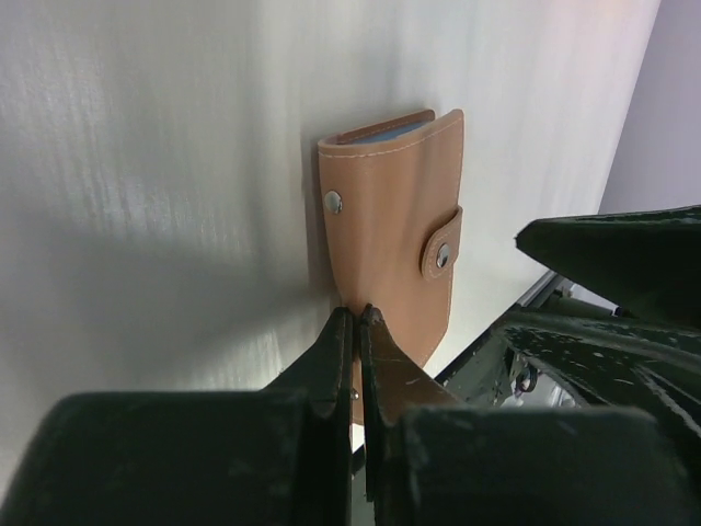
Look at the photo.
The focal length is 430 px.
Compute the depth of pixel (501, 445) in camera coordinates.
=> 1.2 in
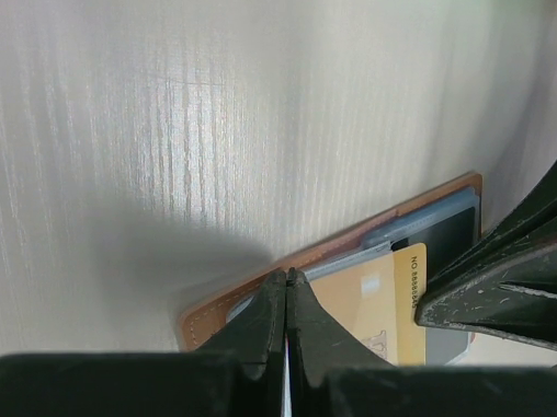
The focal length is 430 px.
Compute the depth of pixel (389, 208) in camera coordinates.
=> 7.1 in
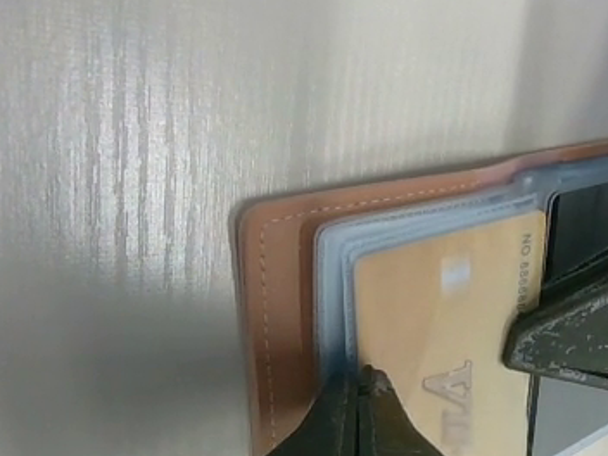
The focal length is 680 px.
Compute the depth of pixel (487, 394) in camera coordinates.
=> 6.7 in
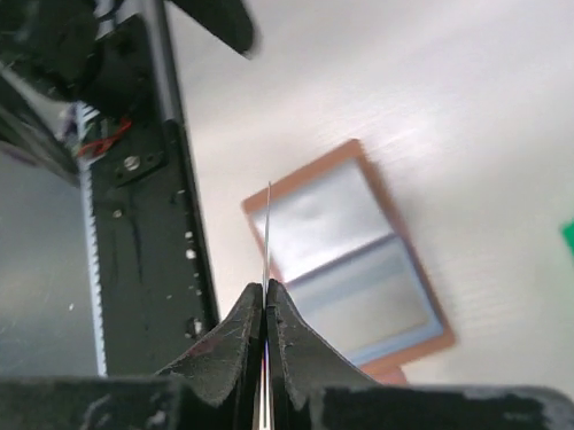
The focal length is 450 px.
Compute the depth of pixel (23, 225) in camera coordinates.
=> 20.4 in
